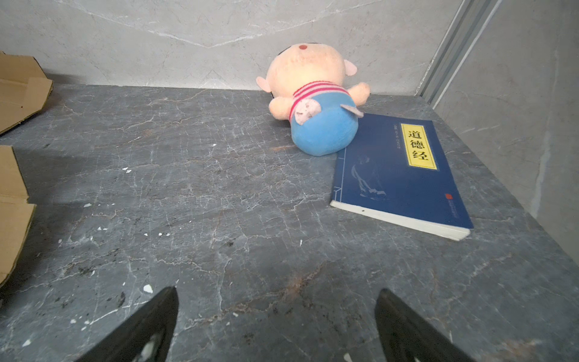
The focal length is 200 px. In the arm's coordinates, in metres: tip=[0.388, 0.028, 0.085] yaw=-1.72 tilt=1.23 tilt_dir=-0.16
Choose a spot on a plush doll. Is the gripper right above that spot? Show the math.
Plush doll: at (308, 71)
Where the gripper would land: (271, 331)
Offset right in the picture ≈ 0.044 m
Offset up in the picture ≈ 0.246 m
Picture right, in the arm's axes = (cos(yaw), sin(yaw)) = (cos(-1.72), sin(-1.72)) = (-0.149, -0.989)
Picture up, in the arm's axes = (-sin(yaw), cos(yaw)) = (0.989, -0.149)
Move = offset right · picture right + offset up · picture up = 0.044 · (-0.149, -0.989) + 0.246 · (0.989, -0.149) = (0.237, -0.080) m
Target = tip + move = (0.388, 0.028) + (0.237, -0.080) = (0.625, -0.052) m
Distance to move = √(0.237² + (-0.080)²) = 0.250 m
Lined up (within 0.02 m)? 0.250 ≥ 0.02, so no
